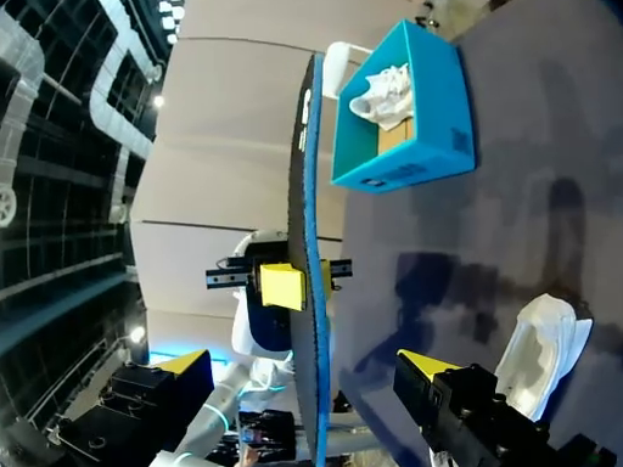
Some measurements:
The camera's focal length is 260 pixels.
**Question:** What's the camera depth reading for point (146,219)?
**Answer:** approximately 1.40 m

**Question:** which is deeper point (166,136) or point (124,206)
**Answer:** point (124,206)

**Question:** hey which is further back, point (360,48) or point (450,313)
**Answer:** point (360,48)

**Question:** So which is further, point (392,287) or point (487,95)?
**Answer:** point (392,287)

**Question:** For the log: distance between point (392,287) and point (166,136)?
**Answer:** approximately 1.80 m

